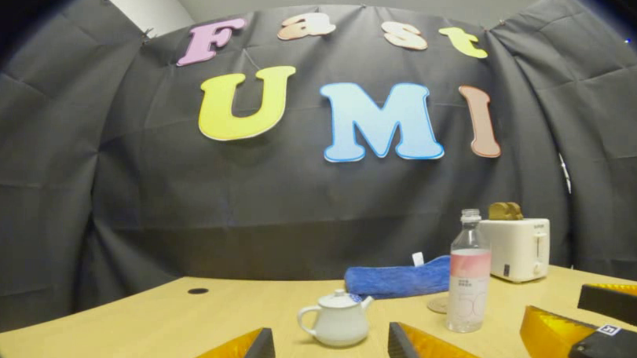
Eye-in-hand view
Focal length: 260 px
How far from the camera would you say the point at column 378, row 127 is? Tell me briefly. Close to 77.7 cm.
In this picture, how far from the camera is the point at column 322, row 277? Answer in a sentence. Its depth is about 67.8 cm.
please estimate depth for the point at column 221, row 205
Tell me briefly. About 72.9 cm from the camera.
